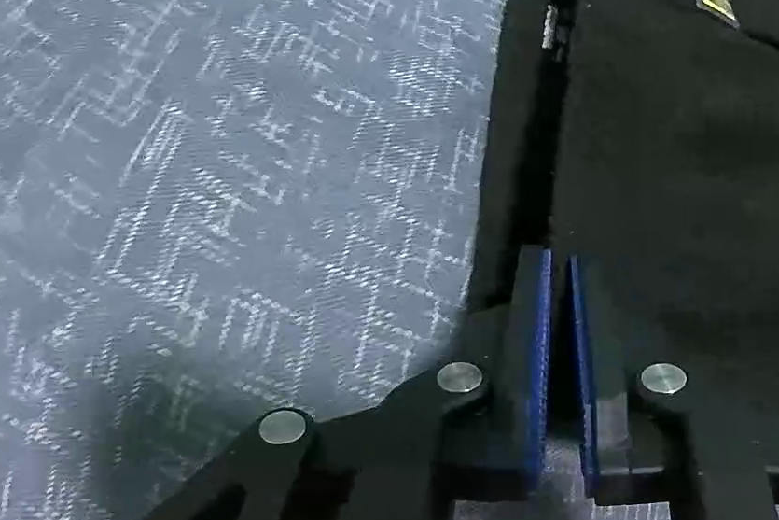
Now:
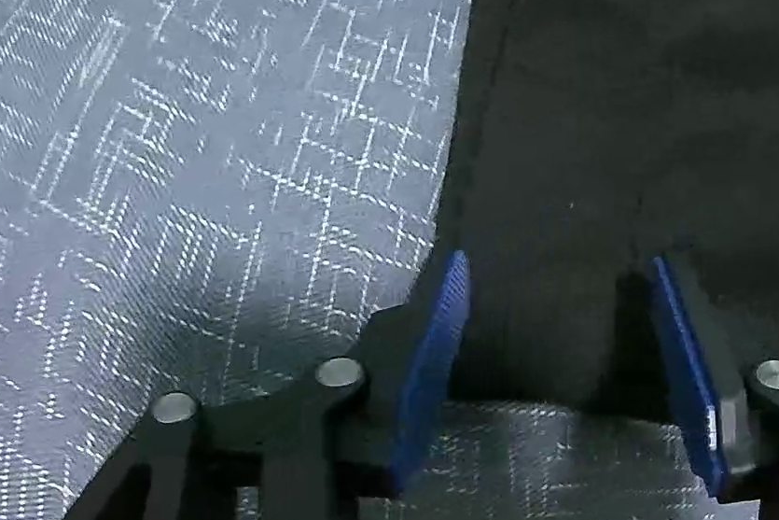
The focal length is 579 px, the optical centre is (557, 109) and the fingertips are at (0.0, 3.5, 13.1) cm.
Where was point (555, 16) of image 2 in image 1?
[563, 137]
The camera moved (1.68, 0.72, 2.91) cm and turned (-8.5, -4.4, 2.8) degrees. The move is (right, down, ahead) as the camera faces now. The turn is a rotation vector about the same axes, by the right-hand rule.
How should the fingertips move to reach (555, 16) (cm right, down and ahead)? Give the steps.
Same point in image 1: (563, 137)
Lens distortion: small
With the camera's turn undone = (563, 137) rotated by (8.5, 4.4, -2.8) degrees = (607, 49)
Shift in x = 607 - 555 = 52 px
Pixels from centre = 607 - 557 = 50 px
Depth = (focal length * move right - pixels from centre * move ahead) / shift = (579 * 1.68 - 50 * 2.91) / 52 = (972.72 - 145.5) / 52 = 827.22 / 52 = 15.9 cm
Right of the camera = (x - centre x) * depth / focal length = (555 - 557) * 15.9 / 579 = -0.1 cm
Down from the camera = (y - centre y) * depth / focal length = (16 - 109) * 15.9 / 579 = -2.6 cm
From the fingertips = (right, down, depth) - fingertips = (-0.1, -2.6, 15.9) - (0.0, 3.5, 13.1) = (-0.1, -6.1, 2.8) cm
Between the fingers? no
